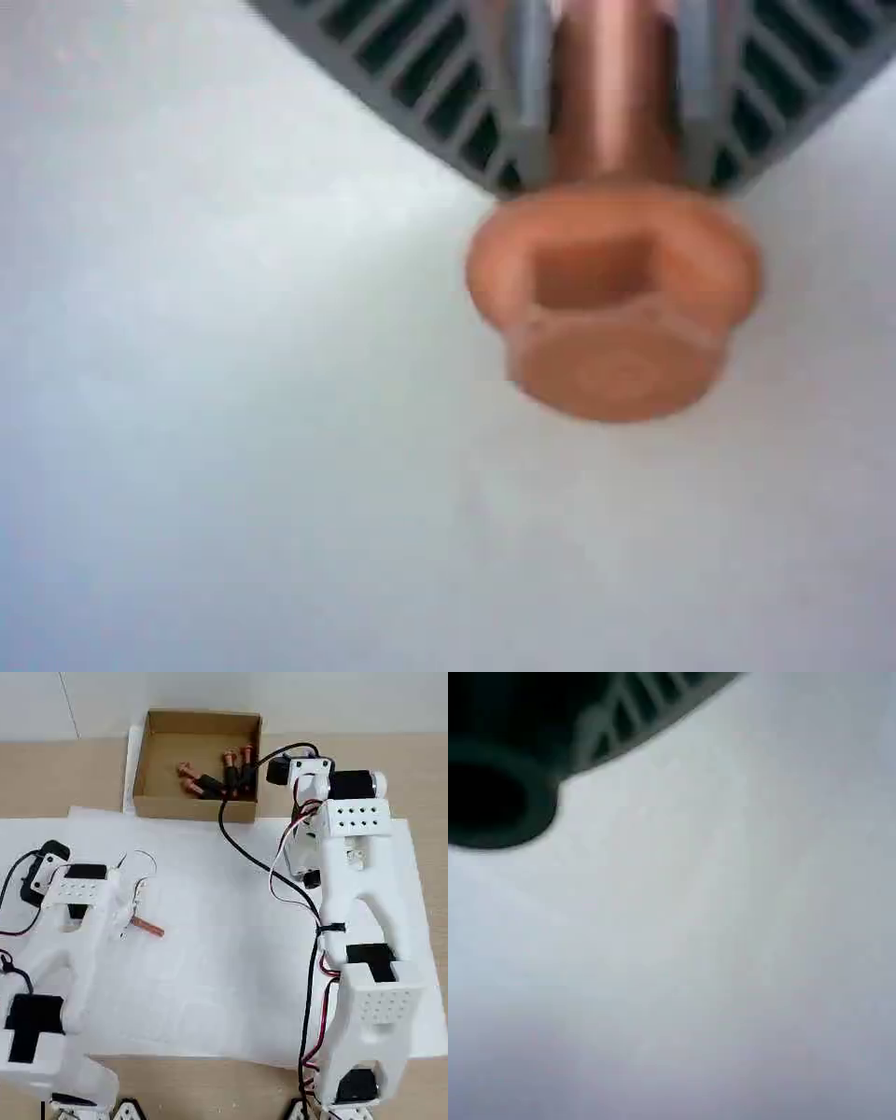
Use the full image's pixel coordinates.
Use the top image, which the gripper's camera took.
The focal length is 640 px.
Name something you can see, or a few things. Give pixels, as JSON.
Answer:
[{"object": "copper bolt", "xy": [615, 300]}]

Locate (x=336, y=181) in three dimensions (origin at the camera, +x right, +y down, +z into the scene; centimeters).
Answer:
(-1.6, -2.5, 10.9)

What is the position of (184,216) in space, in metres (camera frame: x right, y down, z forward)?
(-0.042, -0.019, 0.108)

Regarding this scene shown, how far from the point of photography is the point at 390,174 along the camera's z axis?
0.109 m

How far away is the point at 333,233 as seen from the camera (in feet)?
0.368

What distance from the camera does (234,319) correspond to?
11.7cm

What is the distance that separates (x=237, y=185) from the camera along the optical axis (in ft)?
0.350

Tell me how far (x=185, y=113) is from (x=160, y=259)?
0.025 m

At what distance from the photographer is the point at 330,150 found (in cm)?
10.6

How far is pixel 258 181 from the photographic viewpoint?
0.107 meters

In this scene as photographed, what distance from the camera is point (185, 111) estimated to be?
10.1 centimetres

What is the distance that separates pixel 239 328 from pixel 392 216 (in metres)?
0.035

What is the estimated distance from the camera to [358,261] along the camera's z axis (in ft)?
0.378
